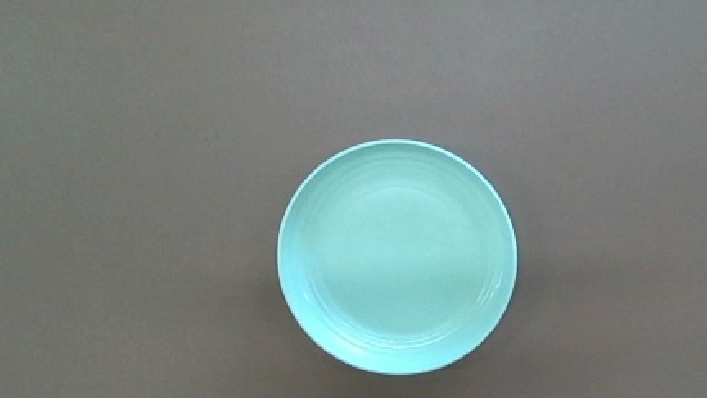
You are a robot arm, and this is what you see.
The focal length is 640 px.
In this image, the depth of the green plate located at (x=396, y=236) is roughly 53.8 centimetres.
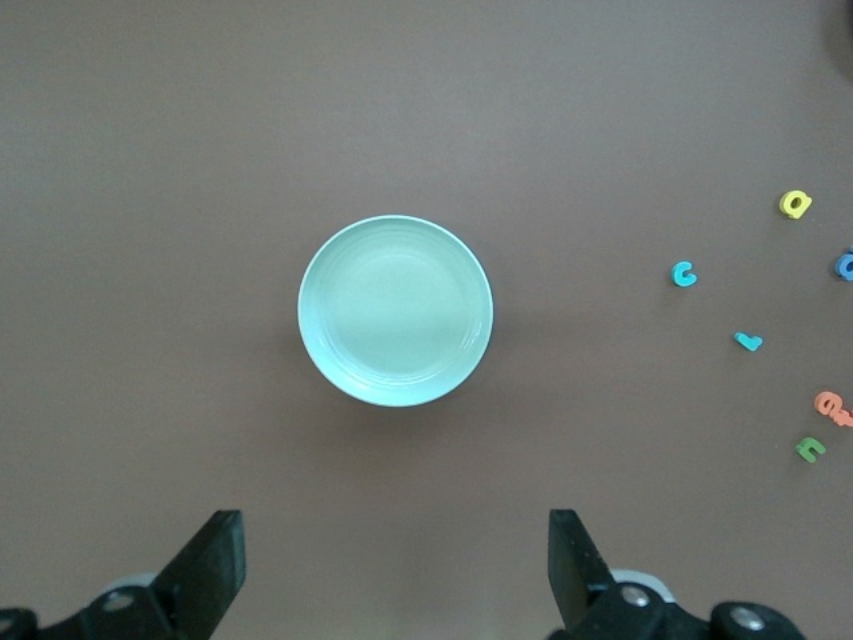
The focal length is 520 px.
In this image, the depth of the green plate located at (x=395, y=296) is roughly 53.9 centimetres.
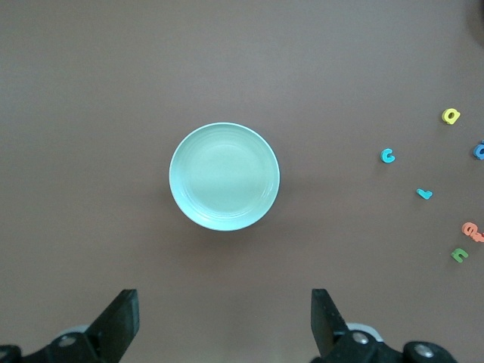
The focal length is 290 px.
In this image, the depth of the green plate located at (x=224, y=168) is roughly 54.0 centimetres.
